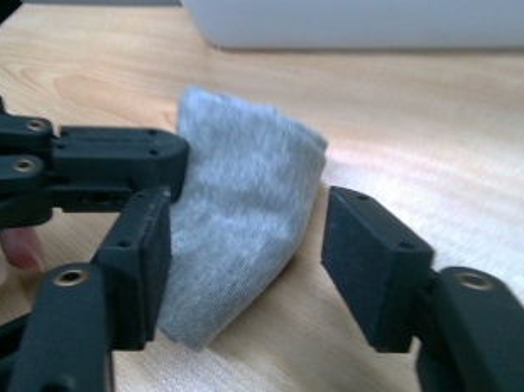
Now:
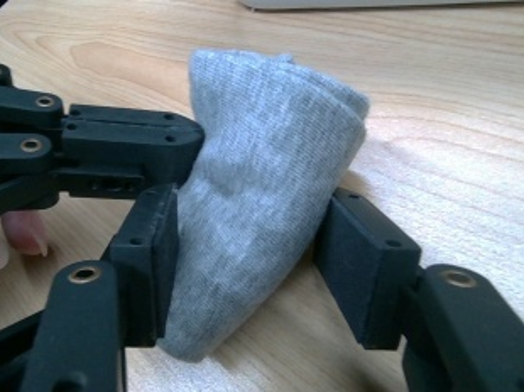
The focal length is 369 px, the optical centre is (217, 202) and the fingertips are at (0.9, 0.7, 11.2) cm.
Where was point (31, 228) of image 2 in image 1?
[28, 246]
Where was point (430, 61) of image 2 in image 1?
[365, 98]
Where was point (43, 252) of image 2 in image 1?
[41, 268]
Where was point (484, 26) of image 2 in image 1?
[408, 68]
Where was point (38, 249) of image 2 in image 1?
[36, 265]
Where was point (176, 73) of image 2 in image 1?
[152, 106]
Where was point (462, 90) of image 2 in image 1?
[389, 123]
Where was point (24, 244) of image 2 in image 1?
[22, 261]
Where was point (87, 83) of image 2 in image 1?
[70, 114]
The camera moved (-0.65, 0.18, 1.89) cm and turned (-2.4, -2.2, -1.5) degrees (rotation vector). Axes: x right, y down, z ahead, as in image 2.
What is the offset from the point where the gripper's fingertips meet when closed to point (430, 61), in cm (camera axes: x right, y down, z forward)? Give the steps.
Same point in image 1: (365, 98)
Lens distortion: small
Without the rotation = (365, 98) rotated by (2.4, 2.2, 1.5) degrees = (387, 83)
Disparity in x = 387 - 430 = -43 px
Pixels from centre = 387 - 217 = 170 px
Depth = (focal length * move right - pixels from centre * move ahead) / disparity = (369 * (-0.65) - 170 * 1.89) / (-43) = (-239.85 - 321.3) / (-43) = -561.15 / (-43) = 13.0 cm
Right of the camera = (x - centre x) * depth / focal length = (430 - 217) * 13.0 / 369 = 7.5 cm
Down from the camera = (y - centre y) * depth / focal length = (61 - 202) * 13.0 / 369 = -5.0 cm
Offset = (right, down, depth) - fingertips = (7.5, -5.0, 13.0) - (0.9, 0.7, 11.2) = (6.6, -5.7, 1.8) cm
Is that point where the fingertips would close? no
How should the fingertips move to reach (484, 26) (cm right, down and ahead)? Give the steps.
Same point in image 1: (408, 68)
Lens distortion: small
Without the rotation = (408, 68) rotated by (2.4, 2.2, 1.5) degrees = (433, 53)
Disparity in x = 433 - 484 = -51 px
Pixels from centre = 433 - 217 = 216 px
Depth = (focal length * move right - pixels from centre * move ahead) / disparity = (369 * (-0.65) - 216 * 1.89) / (-51) = (-239.85 - 408.24) / (-51) = -648.09 / (-51) = 12.7 cm
Right of the camera = (x - centre x) * depth / focal length = (484 - 217) * 12.7 / 369 = 9.2 cm
Down from the camera = (y - centre y) * depth / focal length = (26 - 202) * 12.7 / 369 = -6.1 cm
Offset = (right, down, depth) - fingertips = (9.2, -6.1, 12.7) - (0.9, 0.7, 11.2) = (8.3, -6.8, 1.5) cm
Is that point where the fingertips would close? no
